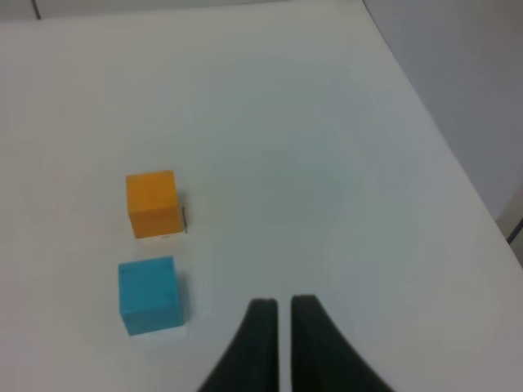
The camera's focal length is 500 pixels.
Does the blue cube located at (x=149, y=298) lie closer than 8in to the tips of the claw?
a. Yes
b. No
b.
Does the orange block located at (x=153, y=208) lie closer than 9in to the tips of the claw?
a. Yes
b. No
b.
